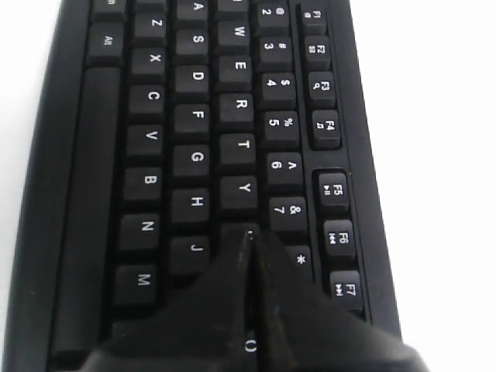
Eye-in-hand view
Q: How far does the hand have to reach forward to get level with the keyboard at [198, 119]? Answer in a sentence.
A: The gripper's remaining advance to be level with the keyboard at [198, 119] is 58mm.
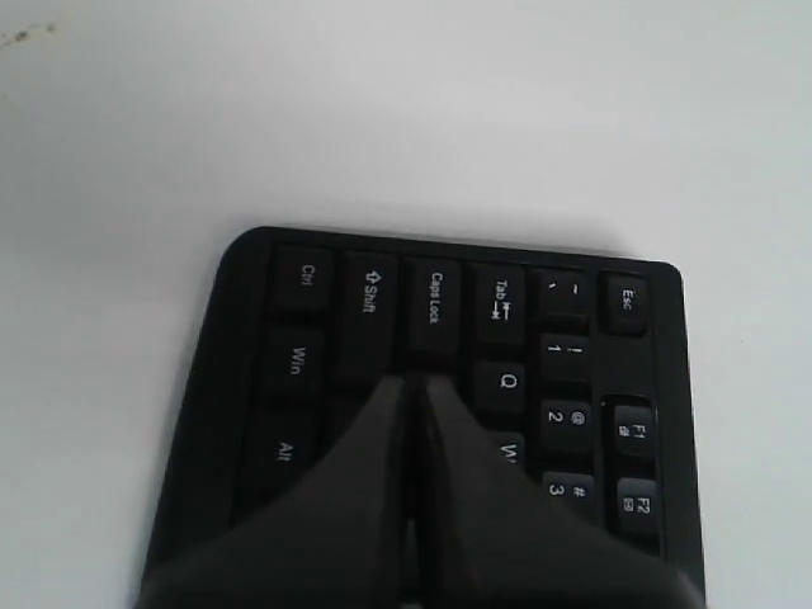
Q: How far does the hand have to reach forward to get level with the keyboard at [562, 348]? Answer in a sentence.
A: The gripper's remaining advance to be level with the keyboard at [562, 348] is 60mm.
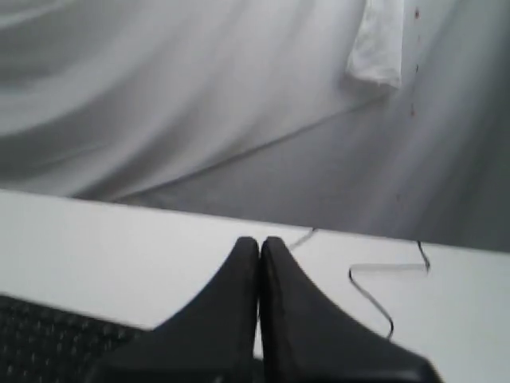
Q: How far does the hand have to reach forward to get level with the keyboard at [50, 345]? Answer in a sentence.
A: The gripper's remaining advance to be level with the keyboard at [50, 345] is 223mm.
